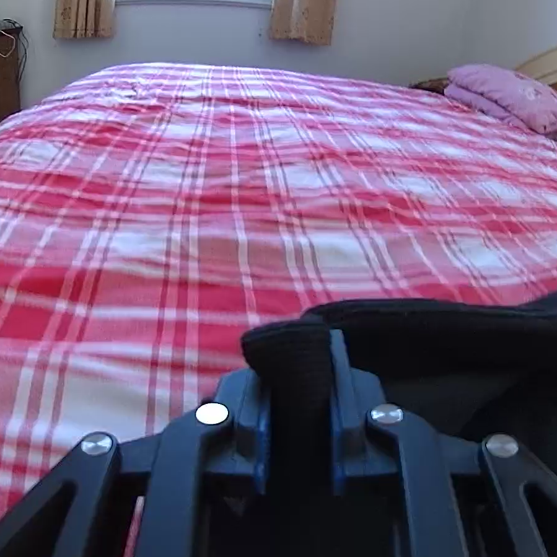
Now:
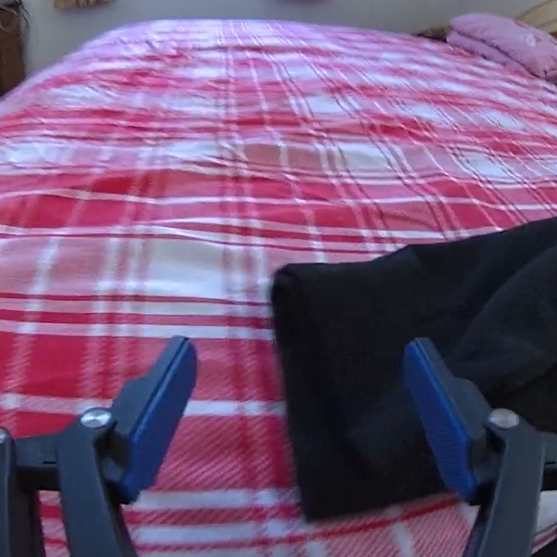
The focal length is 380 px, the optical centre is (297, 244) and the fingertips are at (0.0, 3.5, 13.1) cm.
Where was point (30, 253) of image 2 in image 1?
out of view
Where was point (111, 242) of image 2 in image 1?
[24, 373]
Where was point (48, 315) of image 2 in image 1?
out of view
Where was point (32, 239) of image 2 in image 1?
out of view
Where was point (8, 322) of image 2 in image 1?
out of view
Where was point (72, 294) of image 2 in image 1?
out of view
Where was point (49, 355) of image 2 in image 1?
out of view
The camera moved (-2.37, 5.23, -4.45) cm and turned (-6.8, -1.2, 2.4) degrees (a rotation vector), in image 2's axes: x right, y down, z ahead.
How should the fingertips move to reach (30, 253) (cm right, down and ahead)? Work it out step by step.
In image 1: out of view, so can't triangulate
Estimated depth ≈ 17.7 cm
Right of the camera ≈ -15.2 cm
Down from the camera ≈ 0.6 cm
Offset = (right, down, depth) - fingertips = (-15.2, 0.6, 17.7) - (0.0, 3.5, 13.1) = (-15.2, -2.9, 4.6) cm
Would closing now pinch that exact spot? no
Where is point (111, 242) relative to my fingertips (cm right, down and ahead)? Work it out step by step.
In image 1: (24, 373)
Lens distortion: too large to triangulate
Estimated depth ≈ 20.0 cm
Right of the camera ≈ -10.7 cm
Down from the camera ≈ -0.1 cm
Offset = (right, down, depth) - fingertips = (-10.7, -0.1, 20.0) - (0.0, 3.5, 13.1) = (-10.7, -3.6, 6.9) cm
Would closing now pinch that exact spot? no
